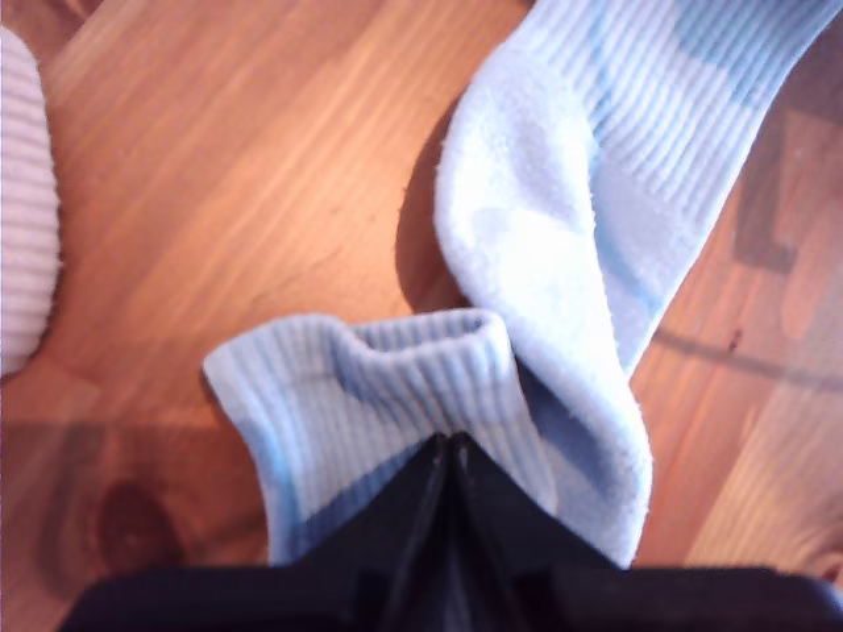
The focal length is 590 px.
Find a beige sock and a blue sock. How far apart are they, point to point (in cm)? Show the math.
Beige sock: at (24, 212), depth ≈ 11.1 cm
Blue sock: at (383, 396), depth ≈ 12.0 cm
Gap in the image plane ≈ 7.5 cm
Depth gap = 12.0 − 11.1 = 0.9 cm
Straight-line distance = √(gap in the image plane² + depth gap²) = √(7.5² + 0.9²) = 7.6 cm
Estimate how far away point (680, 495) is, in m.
0.152
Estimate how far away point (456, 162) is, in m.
0.126
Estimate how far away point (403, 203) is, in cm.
13.9
